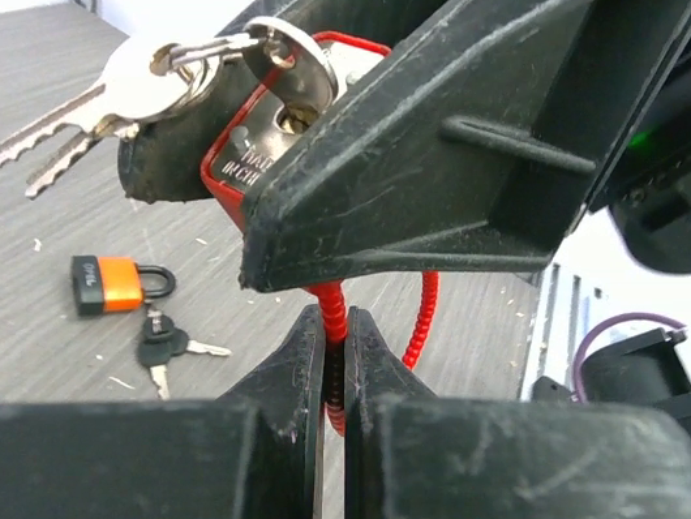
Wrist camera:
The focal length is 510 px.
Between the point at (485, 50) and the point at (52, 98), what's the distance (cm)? 56.3 cm
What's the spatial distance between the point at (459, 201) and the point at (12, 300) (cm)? 35.9 cm
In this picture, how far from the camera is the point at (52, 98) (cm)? 51.4 cm
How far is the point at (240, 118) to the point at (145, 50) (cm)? 1.6 cm
